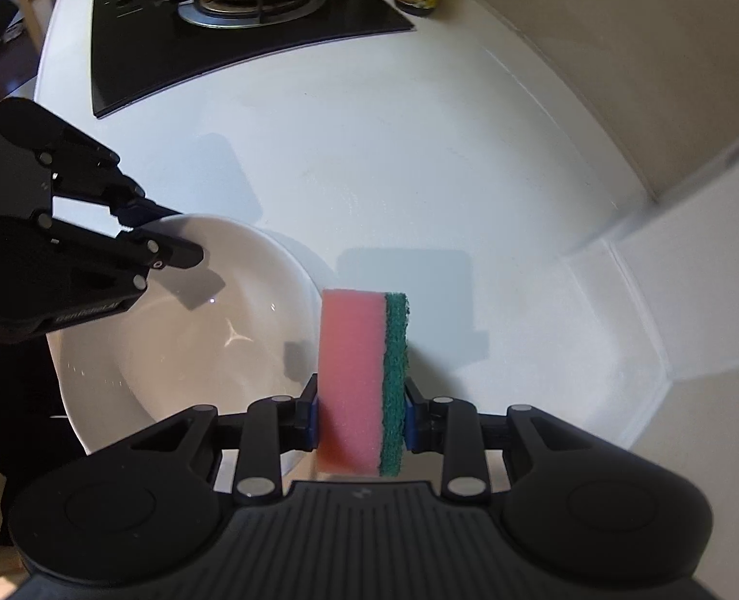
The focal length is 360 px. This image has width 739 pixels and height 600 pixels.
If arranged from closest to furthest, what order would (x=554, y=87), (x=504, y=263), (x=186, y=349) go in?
(x=186, y=349) → (x=504, y=263) → (x=554, y=87)

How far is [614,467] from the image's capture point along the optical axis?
2.11 inches

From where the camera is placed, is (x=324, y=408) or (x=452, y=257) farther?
(x=452, y=257)

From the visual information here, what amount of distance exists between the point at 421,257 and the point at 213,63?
302mm

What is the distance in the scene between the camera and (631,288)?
0.26 metres

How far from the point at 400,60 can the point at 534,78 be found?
180 millimetres

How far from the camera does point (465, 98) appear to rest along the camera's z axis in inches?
14.06

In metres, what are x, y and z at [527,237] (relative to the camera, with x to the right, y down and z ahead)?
(0.151, -0.059, 0.316)

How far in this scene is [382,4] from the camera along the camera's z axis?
38.8 cm

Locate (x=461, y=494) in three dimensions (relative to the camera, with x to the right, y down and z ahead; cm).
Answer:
(1.6, 3.4, 5.6)

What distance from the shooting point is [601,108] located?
0.32m

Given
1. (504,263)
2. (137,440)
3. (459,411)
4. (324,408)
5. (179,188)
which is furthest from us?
(504,263)

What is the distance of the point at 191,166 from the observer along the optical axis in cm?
26.7

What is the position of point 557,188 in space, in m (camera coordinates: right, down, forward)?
(0.207, -0.122, 0.345)

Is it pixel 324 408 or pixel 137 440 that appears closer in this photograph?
pixel 137 440

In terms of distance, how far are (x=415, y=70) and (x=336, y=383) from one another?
0.39 m

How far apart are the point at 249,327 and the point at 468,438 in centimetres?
19.3

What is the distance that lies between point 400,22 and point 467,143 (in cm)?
22.4

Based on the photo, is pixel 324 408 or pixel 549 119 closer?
pixel 324 408

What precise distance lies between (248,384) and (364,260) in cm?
12.6

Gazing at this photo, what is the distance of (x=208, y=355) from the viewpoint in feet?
0.75

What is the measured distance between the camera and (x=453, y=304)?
0.923 ft

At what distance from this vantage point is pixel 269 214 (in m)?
0.27
